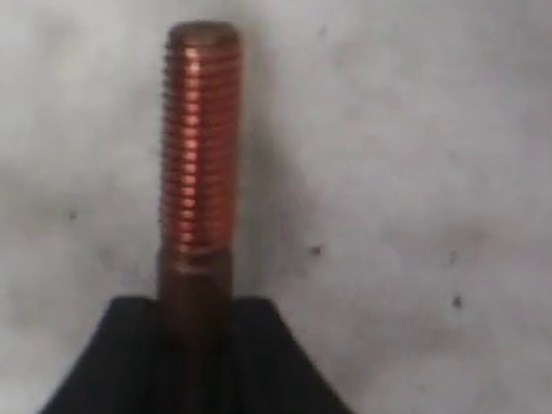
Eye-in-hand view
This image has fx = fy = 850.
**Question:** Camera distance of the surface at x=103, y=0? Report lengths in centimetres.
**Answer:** 10.8

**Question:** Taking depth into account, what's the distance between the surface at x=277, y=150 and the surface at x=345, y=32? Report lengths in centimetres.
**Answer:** 2.0

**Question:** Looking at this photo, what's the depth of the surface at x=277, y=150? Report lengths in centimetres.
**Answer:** 11.9

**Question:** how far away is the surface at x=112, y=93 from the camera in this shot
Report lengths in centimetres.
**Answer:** 11.5

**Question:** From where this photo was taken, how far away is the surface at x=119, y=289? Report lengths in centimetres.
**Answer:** 13.5

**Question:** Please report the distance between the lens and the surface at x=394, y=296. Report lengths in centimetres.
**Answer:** 13.3

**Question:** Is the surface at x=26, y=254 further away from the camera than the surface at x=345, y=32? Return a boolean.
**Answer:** true

